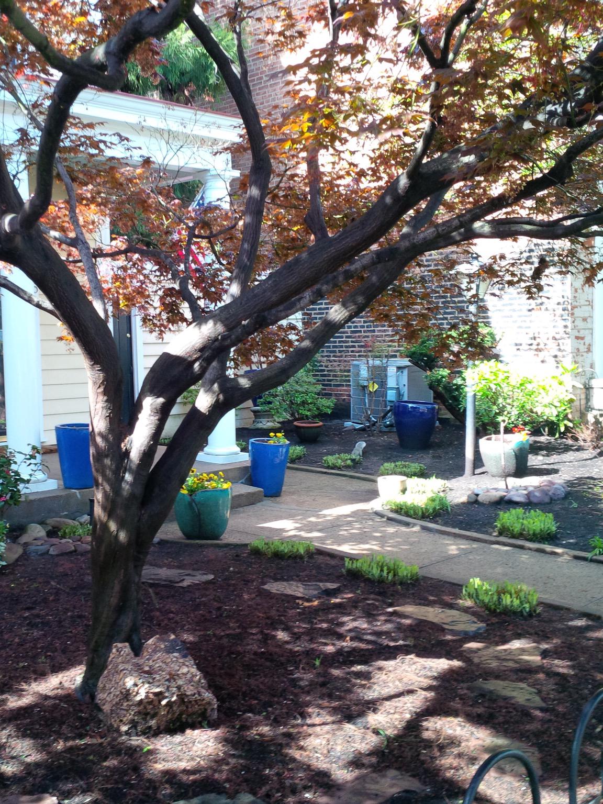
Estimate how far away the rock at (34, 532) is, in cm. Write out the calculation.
Edge pixels: (18, 538), (46, 532)
True span ~ 18.1 cm
Span in the image = sqrt((46 - 18)**2 + (538 - 532)**2) = 29 px
Focal length ~ 960 px
Depth = focal length * true span / span in the image = 960 * 18.1 / 29 = 599.2 cm
